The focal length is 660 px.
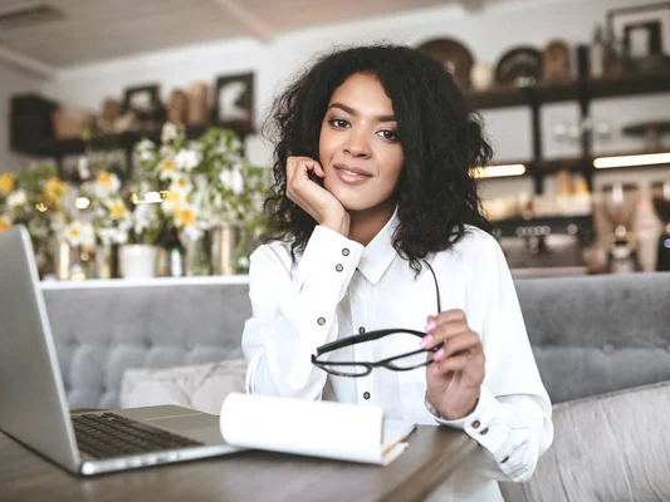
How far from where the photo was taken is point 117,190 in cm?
232

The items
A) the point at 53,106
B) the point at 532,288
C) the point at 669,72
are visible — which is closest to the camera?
the point at 532,288

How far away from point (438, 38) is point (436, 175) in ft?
12.1

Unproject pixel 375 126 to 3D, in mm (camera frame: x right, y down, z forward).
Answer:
(77, -240, 1257)

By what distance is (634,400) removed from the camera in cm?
141

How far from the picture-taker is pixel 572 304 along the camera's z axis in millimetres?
1617

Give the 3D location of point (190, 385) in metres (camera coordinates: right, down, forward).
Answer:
(-0.37, 0.35, 1.70)

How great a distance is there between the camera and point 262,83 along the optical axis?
5.32 m

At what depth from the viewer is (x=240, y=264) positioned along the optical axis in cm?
212

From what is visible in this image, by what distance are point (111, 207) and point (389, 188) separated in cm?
132

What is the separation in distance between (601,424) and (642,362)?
23 centimetres

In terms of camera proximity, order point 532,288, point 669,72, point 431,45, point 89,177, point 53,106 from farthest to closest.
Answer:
point 53,106 > point 431,45 > point 669,72 > point 89,177 > point 532,288

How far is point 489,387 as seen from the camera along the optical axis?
1.02 m

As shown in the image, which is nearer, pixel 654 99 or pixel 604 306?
pixel 604 306

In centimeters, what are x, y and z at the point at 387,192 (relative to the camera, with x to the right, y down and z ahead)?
(10, -11, 126)

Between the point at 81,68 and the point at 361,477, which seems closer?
the point at 361,477

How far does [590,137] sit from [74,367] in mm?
3416

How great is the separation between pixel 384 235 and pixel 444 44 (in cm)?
377

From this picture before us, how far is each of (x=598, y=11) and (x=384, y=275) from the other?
4003 millimetres

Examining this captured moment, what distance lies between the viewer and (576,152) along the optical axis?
4358 millimetres

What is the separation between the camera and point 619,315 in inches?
62.1

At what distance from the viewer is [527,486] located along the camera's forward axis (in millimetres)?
1378
